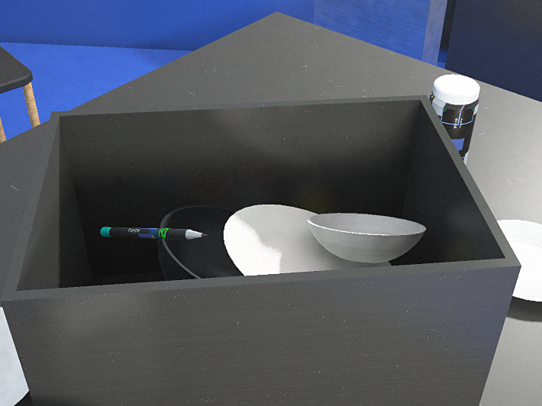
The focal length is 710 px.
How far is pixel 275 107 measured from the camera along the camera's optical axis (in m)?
0.717

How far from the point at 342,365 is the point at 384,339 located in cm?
4.3

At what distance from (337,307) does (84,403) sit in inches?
8.73

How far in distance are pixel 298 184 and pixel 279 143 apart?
0.059 m

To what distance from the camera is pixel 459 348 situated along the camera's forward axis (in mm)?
585

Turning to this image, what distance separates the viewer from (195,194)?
773 millimetres

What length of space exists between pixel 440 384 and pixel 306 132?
0.284 m

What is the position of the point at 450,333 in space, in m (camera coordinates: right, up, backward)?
(0.145, -0.105, -0.572)

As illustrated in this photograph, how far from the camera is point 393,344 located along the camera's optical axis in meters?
0.573

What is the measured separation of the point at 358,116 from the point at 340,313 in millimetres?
260

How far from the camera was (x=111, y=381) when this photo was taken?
1.852ft

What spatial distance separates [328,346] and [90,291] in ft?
0.628

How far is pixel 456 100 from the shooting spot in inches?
36.05

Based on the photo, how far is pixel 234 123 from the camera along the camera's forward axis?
0.723 meters

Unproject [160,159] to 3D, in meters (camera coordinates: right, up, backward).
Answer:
(-0.115, 0.046, -0.740)

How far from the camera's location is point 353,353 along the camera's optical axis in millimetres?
575

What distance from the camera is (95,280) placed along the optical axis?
2.708ft

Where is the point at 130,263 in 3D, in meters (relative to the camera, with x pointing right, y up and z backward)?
(-0.163, -0.070, -0.824)
